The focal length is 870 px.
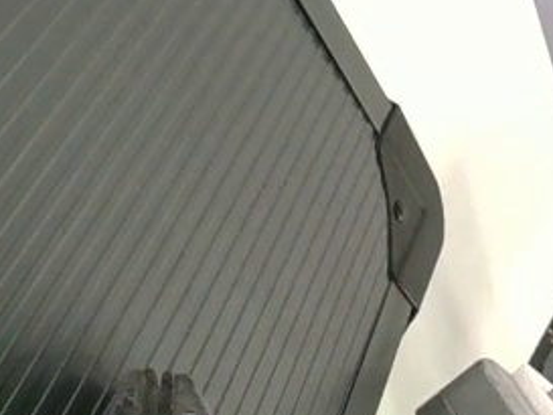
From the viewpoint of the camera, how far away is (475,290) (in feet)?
1.631

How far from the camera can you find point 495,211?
0.539 metres

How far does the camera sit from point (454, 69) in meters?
0.524

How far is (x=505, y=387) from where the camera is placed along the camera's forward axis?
0.692 ft

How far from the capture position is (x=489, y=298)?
0.512 metres

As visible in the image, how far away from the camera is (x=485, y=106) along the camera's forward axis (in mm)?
553

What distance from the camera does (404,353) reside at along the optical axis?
421 mm

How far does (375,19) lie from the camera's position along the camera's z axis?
45.3 cm

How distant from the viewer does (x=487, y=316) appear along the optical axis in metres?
0.505
